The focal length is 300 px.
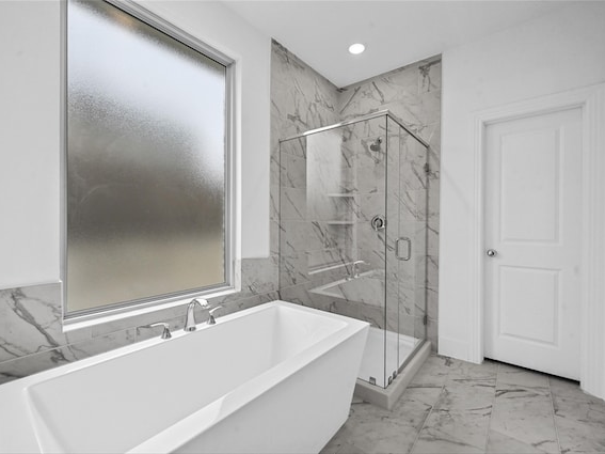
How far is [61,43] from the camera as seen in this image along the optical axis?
4.89ft

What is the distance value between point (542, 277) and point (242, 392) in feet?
7.98

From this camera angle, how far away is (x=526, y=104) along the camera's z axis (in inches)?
89.4

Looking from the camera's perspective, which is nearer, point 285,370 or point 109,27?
point 285,370

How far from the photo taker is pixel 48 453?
0.89 metres

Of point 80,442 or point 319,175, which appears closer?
point 80,442

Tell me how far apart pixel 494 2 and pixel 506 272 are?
6.71 ft

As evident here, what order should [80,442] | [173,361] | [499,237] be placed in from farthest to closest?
[499,237], [173,361], [80,442]

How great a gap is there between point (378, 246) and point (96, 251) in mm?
1728

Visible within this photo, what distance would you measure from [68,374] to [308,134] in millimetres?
2086

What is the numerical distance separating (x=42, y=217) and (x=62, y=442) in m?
0.91

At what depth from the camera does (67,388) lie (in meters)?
1.20

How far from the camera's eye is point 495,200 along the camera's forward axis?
2478mm

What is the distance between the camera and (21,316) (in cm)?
130

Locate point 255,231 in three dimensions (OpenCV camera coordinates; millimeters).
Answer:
(-364, 33, 2362)

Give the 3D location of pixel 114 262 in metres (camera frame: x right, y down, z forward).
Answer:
(-1.05, 0.20, 1.71)

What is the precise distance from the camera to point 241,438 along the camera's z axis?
100 centimetres

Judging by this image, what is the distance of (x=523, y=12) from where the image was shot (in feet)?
7.17

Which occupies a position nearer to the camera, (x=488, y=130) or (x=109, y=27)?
(x=109, y=27)

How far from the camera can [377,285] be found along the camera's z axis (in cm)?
218

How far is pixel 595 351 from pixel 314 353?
80.8 inches

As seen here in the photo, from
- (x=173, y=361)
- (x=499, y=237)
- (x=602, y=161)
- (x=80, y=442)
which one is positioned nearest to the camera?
(x=80, y=442)

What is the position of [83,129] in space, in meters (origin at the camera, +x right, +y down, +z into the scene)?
(-1.13, -0.50, 1.59)
